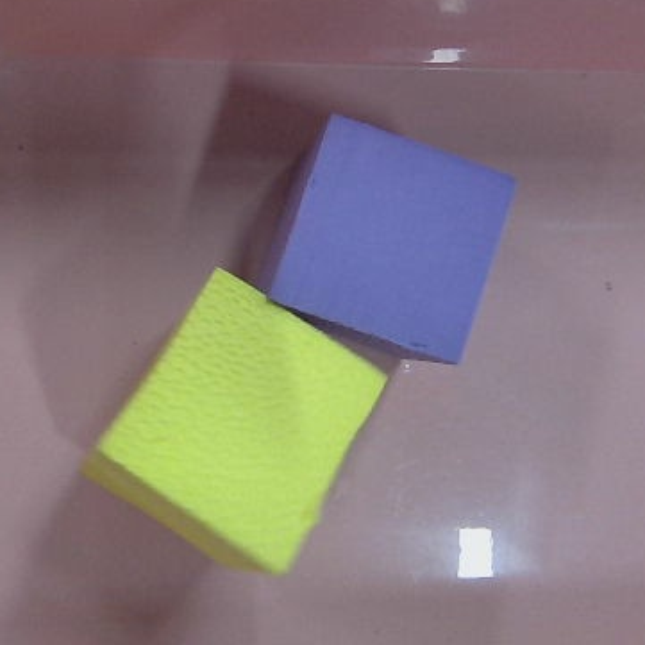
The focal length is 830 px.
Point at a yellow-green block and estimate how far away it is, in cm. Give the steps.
Position in the image: (229, 443)
Opposite edges: (177, 531), (308, 326)
Size in the image = sqrt((308 - 177)^2 + (531 - 326)^2) = 243 px
Real size: about 7.0 cm
Depth = focal length * real size / size in the image = 830 * 7.0 / 243 = 23.9 cm
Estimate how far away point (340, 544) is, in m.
0.297
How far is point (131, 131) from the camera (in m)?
0.303
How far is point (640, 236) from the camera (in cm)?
32.4
